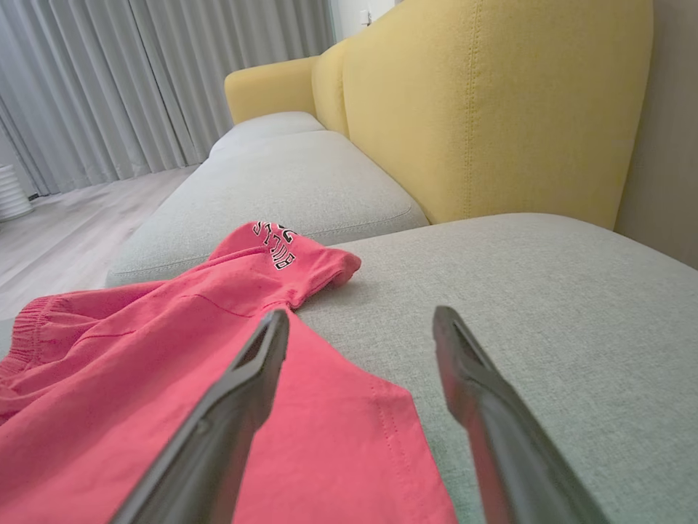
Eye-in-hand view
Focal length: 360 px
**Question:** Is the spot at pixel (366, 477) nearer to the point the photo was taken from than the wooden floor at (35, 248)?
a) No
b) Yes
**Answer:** b

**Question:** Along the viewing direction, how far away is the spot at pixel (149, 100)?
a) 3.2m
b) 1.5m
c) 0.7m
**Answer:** a

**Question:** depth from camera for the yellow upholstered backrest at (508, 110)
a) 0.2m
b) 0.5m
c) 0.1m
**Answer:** b

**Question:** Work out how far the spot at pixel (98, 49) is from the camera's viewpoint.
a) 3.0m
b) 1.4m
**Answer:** a

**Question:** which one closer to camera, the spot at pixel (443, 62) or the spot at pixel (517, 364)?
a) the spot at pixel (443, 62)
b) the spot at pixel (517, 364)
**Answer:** b

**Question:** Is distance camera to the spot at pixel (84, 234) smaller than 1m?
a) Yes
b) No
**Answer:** b

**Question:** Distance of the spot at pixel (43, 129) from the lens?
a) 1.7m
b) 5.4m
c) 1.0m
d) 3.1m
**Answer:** d

